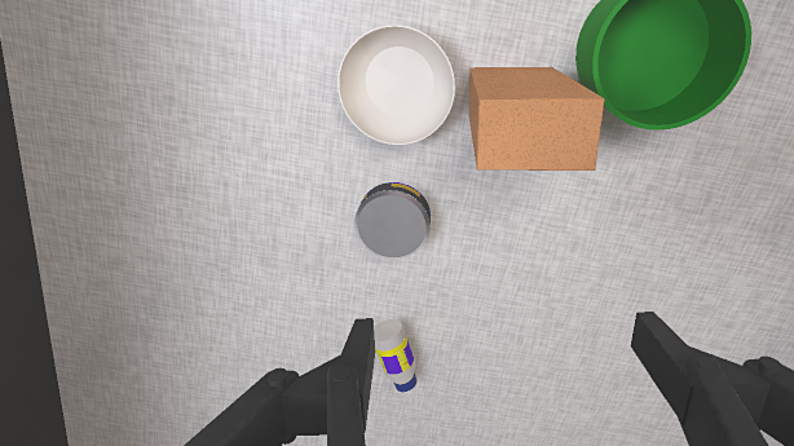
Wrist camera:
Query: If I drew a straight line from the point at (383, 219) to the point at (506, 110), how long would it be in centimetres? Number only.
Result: 23.8
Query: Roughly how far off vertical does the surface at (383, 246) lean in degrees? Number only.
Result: 90
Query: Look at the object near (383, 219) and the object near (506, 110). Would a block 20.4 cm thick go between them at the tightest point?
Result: no
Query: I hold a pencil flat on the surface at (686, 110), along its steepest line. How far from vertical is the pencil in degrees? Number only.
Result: 1
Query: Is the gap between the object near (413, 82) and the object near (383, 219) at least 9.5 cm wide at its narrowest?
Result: no
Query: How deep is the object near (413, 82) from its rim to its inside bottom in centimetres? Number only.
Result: 3.4
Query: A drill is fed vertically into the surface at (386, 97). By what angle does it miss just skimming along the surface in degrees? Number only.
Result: 90
